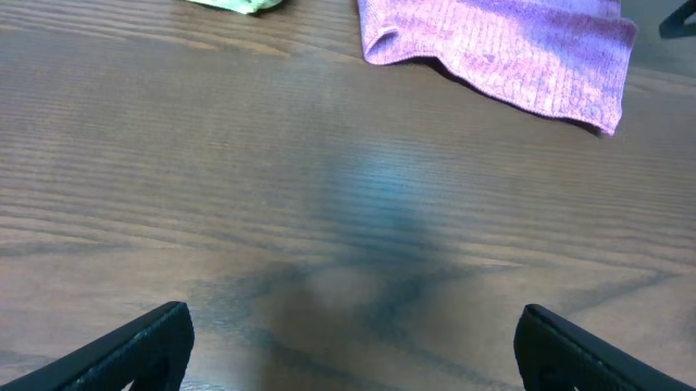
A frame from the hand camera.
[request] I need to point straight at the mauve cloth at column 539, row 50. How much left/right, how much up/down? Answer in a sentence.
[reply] Correction is 17.7 cm right and 5.0 cm up.
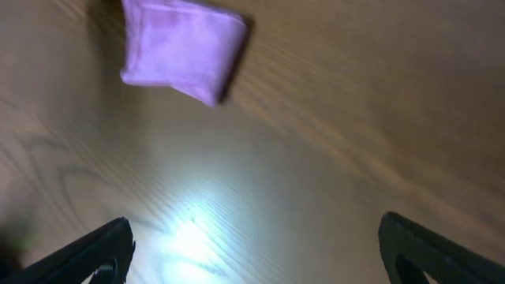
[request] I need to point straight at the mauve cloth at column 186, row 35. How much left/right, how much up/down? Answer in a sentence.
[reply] Correction is 7.9 cm left and 6.0 cm up.
